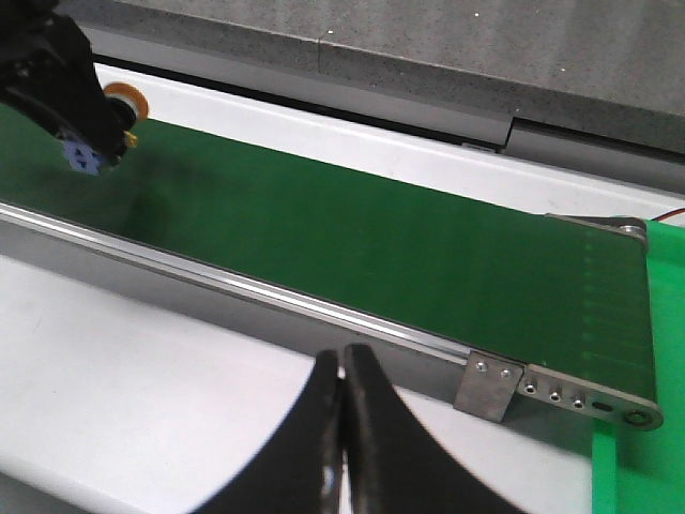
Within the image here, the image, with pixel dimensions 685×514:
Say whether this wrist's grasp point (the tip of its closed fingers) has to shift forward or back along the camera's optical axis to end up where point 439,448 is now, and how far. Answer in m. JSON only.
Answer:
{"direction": "back", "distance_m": 0.041}

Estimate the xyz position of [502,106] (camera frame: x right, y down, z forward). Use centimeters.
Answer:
(17.1, -14.5, 55.5)

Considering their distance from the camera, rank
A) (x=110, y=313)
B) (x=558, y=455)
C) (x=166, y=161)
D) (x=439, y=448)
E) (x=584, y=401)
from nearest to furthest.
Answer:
(x=439, y=448) < (x=584, y=401) < (x=558, y=455) < (x=110, y=313) < (x=166, y=161)

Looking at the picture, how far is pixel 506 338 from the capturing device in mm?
339

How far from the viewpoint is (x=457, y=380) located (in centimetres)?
36.1

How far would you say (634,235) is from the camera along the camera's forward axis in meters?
0.415

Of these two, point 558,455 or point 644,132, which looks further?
point 644,132

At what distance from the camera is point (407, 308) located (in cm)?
35.4

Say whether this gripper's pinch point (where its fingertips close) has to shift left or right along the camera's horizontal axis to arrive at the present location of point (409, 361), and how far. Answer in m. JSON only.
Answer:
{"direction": "right", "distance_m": 0.046}

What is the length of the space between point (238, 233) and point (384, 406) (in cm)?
32.3

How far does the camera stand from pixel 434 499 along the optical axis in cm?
6.2

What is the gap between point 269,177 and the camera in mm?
447

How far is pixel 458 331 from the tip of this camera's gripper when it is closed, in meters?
0.239

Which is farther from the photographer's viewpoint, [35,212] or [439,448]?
[35,212]

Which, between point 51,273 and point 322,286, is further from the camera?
point 51,273

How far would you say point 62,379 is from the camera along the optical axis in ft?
1.252

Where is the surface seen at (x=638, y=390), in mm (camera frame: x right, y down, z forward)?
(177, 86, 315)

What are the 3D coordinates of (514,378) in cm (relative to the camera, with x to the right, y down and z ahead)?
(11.0, 8.4, 33.3)

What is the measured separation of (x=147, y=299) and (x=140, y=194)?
0.086 m

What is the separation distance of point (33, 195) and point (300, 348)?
9.44 inches

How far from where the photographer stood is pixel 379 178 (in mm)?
452

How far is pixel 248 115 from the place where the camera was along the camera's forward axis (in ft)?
2.109

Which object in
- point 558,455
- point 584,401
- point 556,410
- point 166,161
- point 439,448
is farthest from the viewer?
point 166,161

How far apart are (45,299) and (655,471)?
1.529 feet

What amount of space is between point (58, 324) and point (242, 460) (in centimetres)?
18.7

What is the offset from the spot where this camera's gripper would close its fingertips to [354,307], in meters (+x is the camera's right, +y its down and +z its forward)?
(0.008, 0.011, 0.237)

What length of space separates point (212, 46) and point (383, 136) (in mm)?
228
